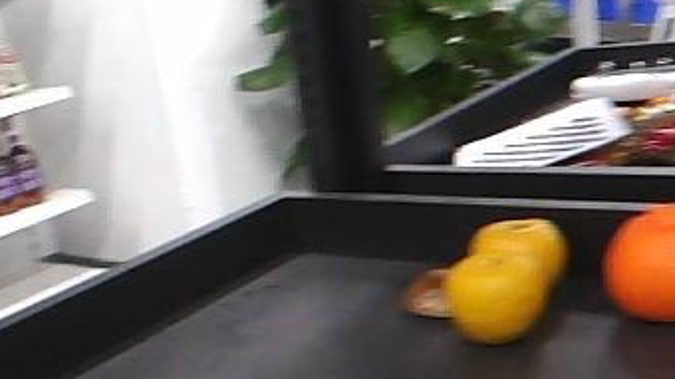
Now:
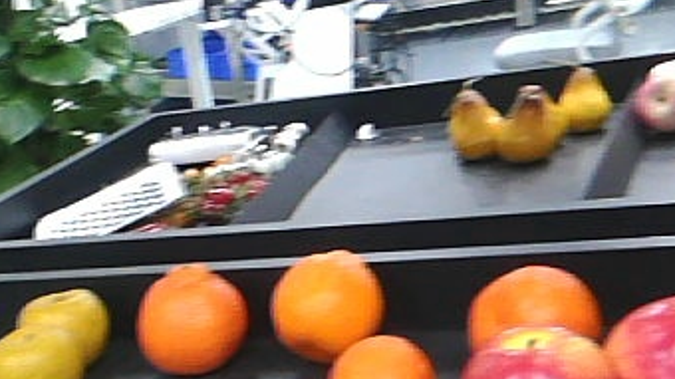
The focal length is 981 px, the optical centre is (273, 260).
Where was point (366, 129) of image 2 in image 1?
out of view
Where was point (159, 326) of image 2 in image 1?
[635, 266]
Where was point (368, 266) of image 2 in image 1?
out of view
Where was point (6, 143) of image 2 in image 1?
[402, 73]
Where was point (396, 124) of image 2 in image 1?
out of view
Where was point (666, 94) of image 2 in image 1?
out of view
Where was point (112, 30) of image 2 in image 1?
out of view
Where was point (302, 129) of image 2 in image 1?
out of view
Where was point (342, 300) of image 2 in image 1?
out of view
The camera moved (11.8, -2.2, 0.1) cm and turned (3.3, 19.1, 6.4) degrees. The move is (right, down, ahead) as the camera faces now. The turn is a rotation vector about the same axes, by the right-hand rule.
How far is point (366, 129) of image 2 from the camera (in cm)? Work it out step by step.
In image 1: out of view, so can't triangulate
Depth ~ 166.2 cm
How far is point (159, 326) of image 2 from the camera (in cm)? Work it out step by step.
In image 1: (635, 266)
Lens distortion: small
Corrected for the turn = (635, 266) rotated by (-3.3, -19.1, -6.4) degrees = (295, 301)
Parallax in x = 295 - 159 = 136 px
Pixels from centre = 295 - 273 = 22 px
Depth = (focal length * move right - pixels from centre * move ahead) / parallax = (981 * 11.8 - 22 * 0.1) / 136 = (11575.8 - 2.2) / 136 = 11573.6 / 136 = 85.1 cm
